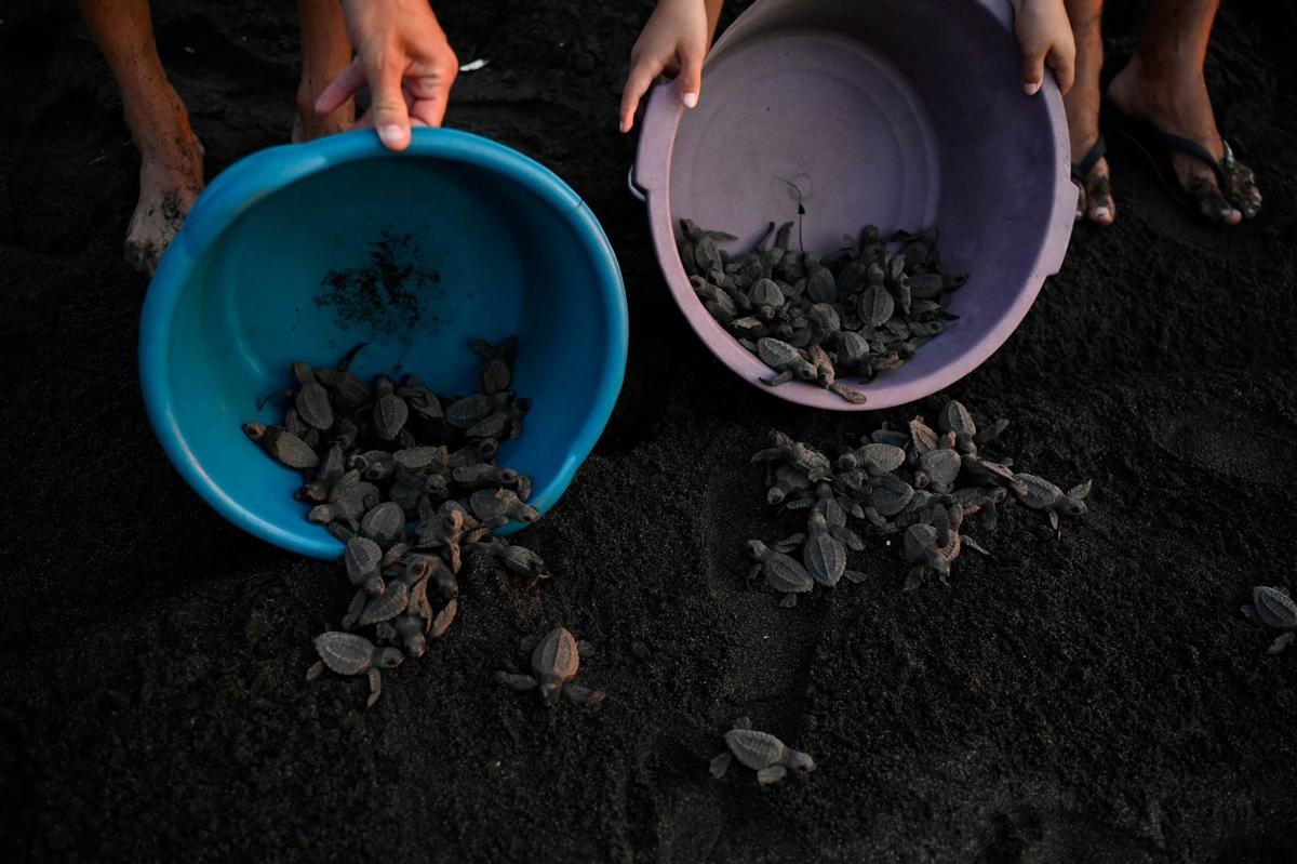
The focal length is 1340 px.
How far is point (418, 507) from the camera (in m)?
0.983
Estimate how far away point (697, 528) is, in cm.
101.9
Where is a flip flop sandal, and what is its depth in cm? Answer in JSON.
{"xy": [1162, 161], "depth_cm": 133.3}
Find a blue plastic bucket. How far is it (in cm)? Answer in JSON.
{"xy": [338, 296], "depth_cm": 103.7}
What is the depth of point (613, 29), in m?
1.359
